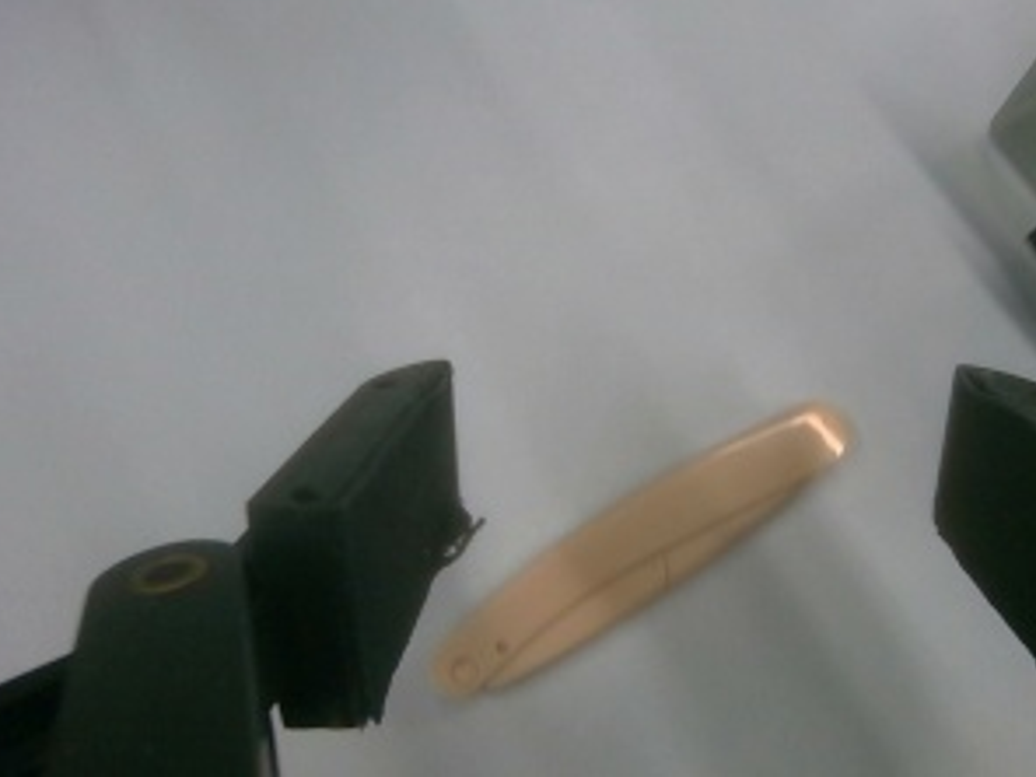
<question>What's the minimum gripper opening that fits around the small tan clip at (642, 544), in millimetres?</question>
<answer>17 millimetres</answer>
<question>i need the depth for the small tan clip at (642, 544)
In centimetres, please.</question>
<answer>12.9 centimetres</answer>
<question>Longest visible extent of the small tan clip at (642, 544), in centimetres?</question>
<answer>8.3 centimetres</answer>
